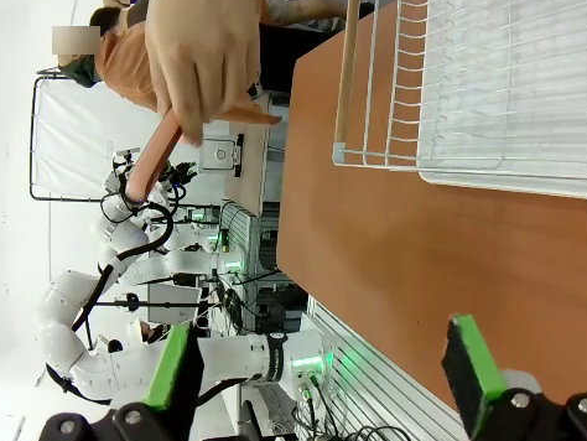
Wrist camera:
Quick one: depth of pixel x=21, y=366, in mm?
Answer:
approximately 4350 mm
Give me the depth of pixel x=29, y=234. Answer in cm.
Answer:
approximately 431.0 cm
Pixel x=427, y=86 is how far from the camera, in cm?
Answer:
approximately 61.2 cm
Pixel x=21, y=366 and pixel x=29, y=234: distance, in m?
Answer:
approximately 1.541 m
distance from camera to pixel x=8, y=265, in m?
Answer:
approximately 4.251 m
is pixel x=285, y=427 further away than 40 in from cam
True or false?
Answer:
true
